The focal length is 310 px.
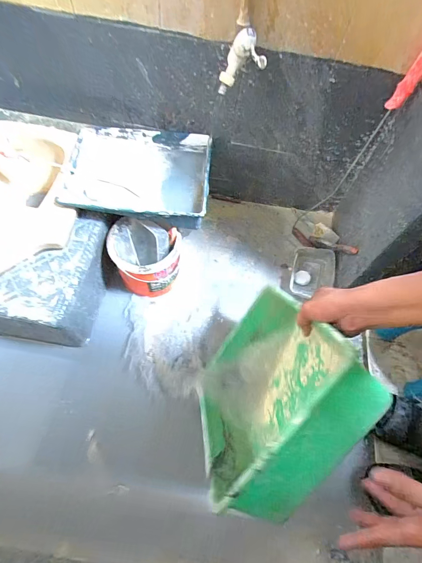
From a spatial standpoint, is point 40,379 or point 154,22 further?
point 40,379

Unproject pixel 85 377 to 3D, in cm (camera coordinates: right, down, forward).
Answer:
(-41.3, 31.6, 103.1)

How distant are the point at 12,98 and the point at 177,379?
0.953 m

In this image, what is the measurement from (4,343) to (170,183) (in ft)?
2.158

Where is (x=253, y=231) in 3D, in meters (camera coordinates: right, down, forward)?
(0.150, -0.175, 1.093)

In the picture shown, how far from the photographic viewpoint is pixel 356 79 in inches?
29.31

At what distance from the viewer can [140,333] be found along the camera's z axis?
86.7cm

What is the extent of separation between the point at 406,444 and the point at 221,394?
45.6 centimetres

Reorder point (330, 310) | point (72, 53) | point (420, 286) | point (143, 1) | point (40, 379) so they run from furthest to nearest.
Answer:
1. point (40, 379)
2. point (72, 53)
3. point (143, 1)
4. point (330, 310)
5. point (420, 286)

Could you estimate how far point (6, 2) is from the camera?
2.368ft

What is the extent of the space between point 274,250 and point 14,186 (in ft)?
2.714

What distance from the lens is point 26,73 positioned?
2.857 ft

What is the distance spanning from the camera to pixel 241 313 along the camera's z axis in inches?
40.52

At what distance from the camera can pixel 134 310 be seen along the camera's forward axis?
931 mm

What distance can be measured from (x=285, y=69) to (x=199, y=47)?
0.209 m

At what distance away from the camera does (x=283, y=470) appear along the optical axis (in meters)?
0.440

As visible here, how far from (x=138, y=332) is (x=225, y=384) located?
0.289 meters

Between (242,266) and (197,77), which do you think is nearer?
(197,77)

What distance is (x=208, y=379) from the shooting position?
2.399 ft

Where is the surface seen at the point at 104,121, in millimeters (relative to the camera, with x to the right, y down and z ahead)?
(-321, -484, 947)

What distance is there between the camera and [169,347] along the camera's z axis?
860 millimetres

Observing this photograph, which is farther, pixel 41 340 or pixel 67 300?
pixel 41 340

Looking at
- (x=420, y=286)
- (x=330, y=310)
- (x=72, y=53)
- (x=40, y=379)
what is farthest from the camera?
(x=40, y=379)
